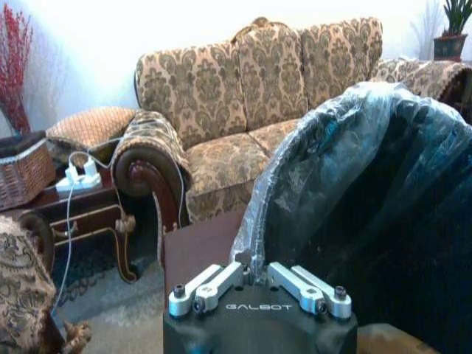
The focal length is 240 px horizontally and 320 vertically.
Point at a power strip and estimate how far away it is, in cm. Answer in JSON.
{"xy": [91, 180], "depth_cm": 129.2}
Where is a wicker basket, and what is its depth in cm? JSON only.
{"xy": [26, 167], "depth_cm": 122.1}
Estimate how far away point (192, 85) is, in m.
1.750
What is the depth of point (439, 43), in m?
2.424
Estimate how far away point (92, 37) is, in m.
1.776
